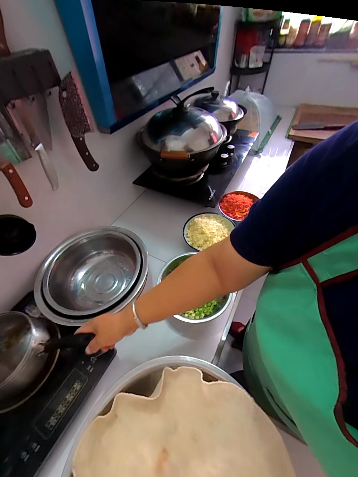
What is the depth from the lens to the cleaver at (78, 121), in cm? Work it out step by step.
Edges: (63, 78), (94, 171)
Physical span across the line of sight ≈ 27.0 cm
Span in the image = √((94 − 63)² + (171 − 78)²) = 98 px
Focal length ≈ 190 px
Depth = focal length × physical span ÷ span in the image = 190 × 27.0 ÷ 98 = 52.3 cm
